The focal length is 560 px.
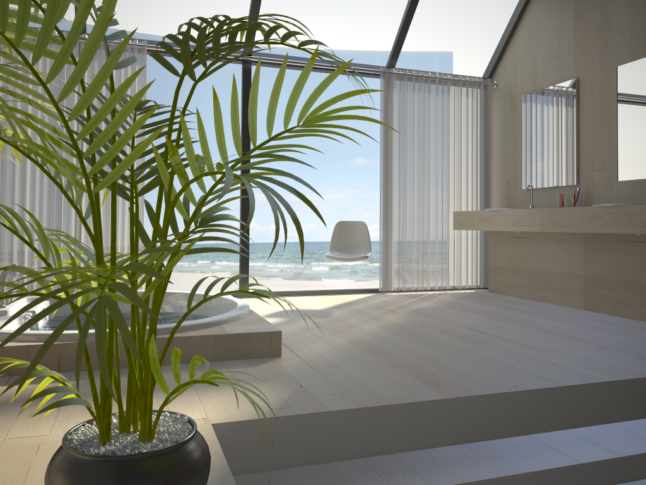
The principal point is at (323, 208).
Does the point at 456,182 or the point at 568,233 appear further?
the point at 456,182

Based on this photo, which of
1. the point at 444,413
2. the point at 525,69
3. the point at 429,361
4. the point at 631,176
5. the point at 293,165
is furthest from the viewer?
the point at 293,165

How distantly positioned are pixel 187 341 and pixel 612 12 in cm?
390

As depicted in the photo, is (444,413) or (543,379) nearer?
(444,413)

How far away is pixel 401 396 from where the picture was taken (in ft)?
6.84

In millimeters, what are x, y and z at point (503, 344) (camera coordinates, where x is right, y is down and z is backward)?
(975, 730, -3013)

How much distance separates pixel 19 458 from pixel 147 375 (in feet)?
2.58

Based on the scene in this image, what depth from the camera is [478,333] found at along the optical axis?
3310 millimetres

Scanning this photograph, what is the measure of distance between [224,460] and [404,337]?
1824 mm

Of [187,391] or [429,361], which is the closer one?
[187,391]

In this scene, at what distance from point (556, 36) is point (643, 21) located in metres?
0.88

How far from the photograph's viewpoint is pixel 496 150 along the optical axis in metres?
5.56

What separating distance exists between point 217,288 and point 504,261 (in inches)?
426

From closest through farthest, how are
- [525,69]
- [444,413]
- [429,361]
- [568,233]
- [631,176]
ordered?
1. [444,413]
2. [429,361]
3. [631,176]
4. [568,233]
5. [525,69]

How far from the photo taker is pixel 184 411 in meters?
1.89

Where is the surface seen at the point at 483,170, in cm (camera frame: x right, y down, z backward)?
(160, -38, -556)

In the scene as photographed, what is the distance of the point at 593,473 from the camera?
1.93 m

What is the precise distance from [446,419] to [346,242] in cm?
284

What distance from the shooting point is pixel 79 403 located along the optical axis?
3.22ft

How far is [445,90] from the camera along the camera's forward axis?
543 centimetres

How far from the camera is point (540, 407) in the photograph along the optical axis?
2189 mm

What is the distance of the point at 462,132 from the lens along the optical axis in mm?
5484

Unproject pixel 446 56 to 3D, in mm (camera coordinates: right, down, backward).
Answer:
(3468, -4282, -15702)
